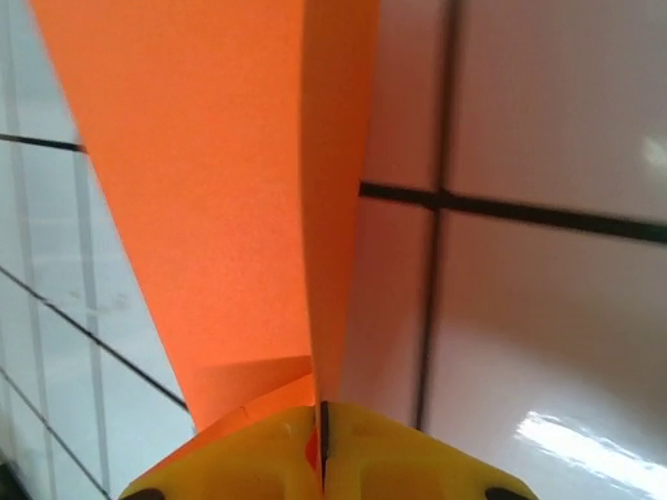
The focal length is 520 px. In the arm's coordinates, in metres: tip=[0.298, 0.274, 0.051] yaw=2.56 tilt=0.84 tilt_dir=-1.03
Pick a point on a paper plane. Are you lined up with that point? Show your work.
Paper plane: at (219, 162)
Going straight down, the gripper lands at: (442, 372)
Gap right in the picture ≈ -0.017 m
Gap up in the picture ≈ 0.050 m
Picture right, in the arm's axes = (cos(yaw), sin(yaw)) = (cos(2.56), sin(2.56)) = (-0.836, 0.549)
Picture up, in the arm's axes = (-sin(yaw), cos(yaw)) = (-0.549, -0.836)
Move = gap right × picture right + gap up × picture up = -0.017 × (-0.836, 0.549) + 0.050 × (-0.549, -0.836) = (-0.013, -0.051) m
Target = tip + move = (0.298, 0.274) + (-0.013, -0.051) = (0.285, 0.223) m
Length of the move = √((-0.013)² + (-0.051)²) = 0.053 m
Lined up (within 0.02 m)? 0.053 ≥ 0.02, so no
